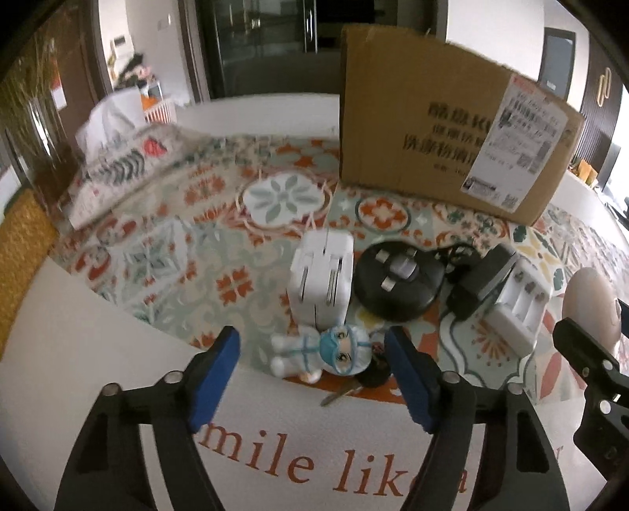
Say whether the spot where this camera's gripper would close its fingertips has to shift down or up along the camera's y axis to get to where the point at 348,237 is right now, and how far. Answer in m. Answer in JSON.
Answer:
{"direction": "up", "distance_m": 0.051}

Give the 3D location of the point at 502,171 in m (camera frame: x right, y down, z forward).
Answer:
(0.174, -0.087, 0.157)

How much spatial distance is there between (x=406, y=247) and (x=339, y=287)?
6.5 cm

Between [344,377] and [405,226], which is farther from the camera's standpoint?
[405,226]

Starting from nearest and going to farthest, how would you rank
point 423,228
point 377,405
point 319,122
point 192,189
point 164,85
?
1. point 377,405
2. point 423,228
3. point 192,189
4. point 319,122
5. point 164,85

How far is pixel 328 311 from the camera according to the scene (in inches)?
4.49

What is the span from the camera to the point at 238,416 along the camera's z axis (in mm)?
112

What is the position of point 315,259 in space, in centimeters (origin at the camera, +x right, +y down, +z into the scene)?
(0.2, -0.4, 11.7)

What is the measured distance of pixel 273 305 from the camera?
154 mm

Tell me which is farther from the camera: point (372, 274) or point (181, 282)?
point (181, 282)

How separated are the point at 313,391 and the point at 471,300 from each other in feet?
0.353

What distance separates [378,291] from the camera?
13.0 centimetres

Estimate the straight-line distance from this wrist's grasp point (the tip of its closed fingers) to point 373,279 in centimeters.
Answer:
4.5

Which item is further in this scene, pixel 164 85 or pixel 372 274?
pixel 164 85

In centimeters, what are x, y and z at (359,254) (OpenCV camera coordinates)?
(3.5, -1.0, 17.7)

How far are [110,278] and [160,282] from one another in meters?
0.071

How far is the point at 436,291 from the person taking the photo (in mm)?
131

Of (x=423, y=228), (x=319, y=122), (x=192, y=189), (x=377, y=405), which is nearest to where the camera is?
(x=377, y=405)

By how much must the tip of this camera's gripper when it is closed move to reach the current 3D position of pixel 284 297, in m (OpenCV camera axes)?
(-0.018, -0.015, 0.027)

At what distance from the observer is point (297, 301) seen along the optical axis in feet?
0.372

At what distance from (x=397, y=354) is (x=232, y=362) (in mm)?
73

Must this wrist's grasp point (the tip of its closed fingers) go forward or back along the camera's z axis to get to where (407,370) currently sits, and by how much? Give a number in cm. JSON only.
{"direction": "back", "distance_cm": 4.7}

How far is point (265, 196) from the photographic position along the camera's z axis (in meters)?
0.224

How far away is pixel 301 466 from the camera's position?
0.095 meters

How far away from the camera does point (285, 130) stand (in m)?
0.331

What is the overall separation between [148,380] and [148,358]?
0.64 inches

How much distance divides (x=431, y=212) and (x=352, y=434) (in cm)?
19.6
